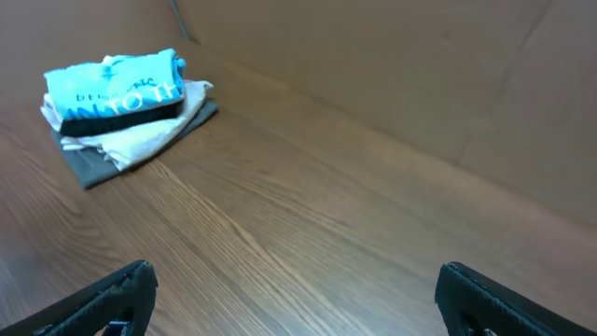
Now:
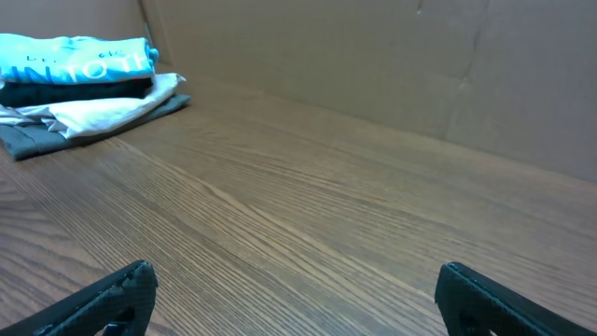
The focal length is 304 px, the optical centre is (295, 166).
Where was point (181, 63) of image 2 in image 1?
[208, 42]
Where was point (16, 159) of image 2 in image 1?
[85, 188]
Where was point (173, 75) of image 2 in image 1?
[201, 85]
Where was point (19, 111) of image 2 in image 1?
[78, 140]
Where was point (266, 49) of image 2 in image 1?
[289, 50]
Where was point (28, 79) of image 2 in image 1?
[81, 117]
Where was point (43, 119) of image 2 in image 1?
[98, 150]
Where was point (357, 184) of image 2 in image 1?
[361, 226]
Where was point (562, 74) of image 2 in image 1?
[582, 136]
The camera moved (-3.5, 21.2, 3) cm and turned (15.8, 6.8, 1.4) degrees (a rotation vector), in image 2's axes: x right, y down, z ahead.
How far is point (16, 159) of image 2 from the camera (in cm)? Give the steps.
In image 1: (85, 188)
Lens distortion: small
Corrected for the turn = (85, 188) rotated by (-15.8, -6.8, -1.4) degrees = (11, 290)
Shift in y = 290 − 159 = 131 px
Pixels from centre = 290 − 166 = 124 px
Depth = (focal length × move down − pixels from centre × move ahead) ÷ shift = (304 × 21.2 − 124 × 3) ÷ 131 = (6444.8 − 372) ÷ 131 = 6072.8 ÷ 131 = 46.4 cm
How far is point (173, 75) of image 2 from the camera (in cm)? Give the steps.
In image 1: (201, 85)
Lens distortion: small
Corrected for the turn = (201, 85) rotated by (-15.8, -6.8, -1.4) degrees = (163, 172)
Shift in y = 172 − 75 = 97 px
Pixels from centre = 172 − 166 = 6 px
Depth = (focal length × move down − pixels from centre × move ahead) ÷ shift = (304 × 21.2 − 6 × 3) ÷ 97 = (6444.8 − 18) ÷ 97 = 6426.8 ÷ 97 = 66.3 cm
